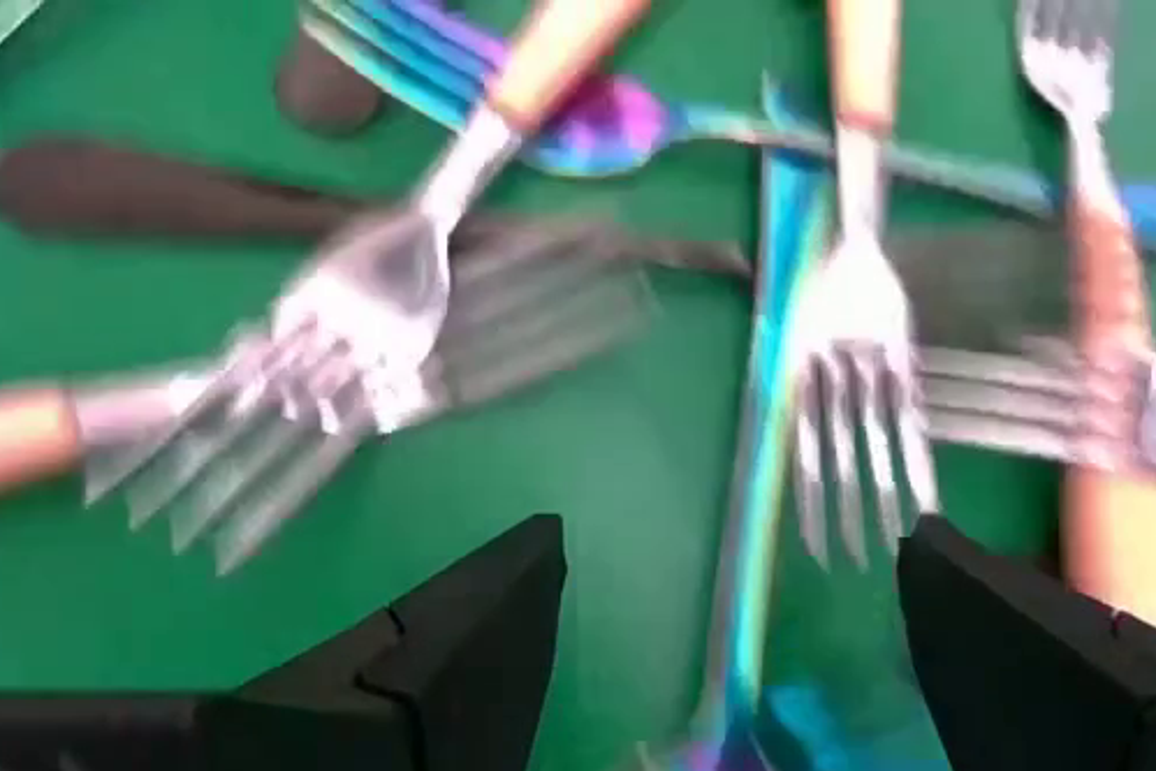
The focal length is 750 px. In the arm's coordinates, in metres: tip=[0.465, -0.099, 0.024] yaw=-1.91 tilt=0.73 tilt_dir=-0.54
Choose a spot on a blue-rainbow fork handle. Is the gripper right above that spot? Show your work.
Blue-rainbow fork handle: at (749, 589)
Going straight down, the gripper lands at: (679, 584)
Error right in the picture ≈ 0.014 m
Error up in the picture ≈ -0.001 m
Picture right, in the arm's axes = (cos(yaw), sin(yaw)) = (cos(-1.91), sin(-1.91)) = (-0.333, -0.943)
Picture up, in the arm's axes = (-sin(yaw), cos(yaw)) = (0.943, -0.333)
Move = error right × picture right + error up × picture up = 0.014 × (-0.333, -0.943) + (-0.001) × (0.943, -0.333) = (-0.006, -0.013) m
Goal = tip + move = (0.465, -0.099) + (-0.006, -0.013) = (0.459, -0.112) m
Distance to move = √((-0.006)² + (-0.013)²) = 0.014 m
Lined up (within 0.02 m)? 0.014 < 0.02, so yes
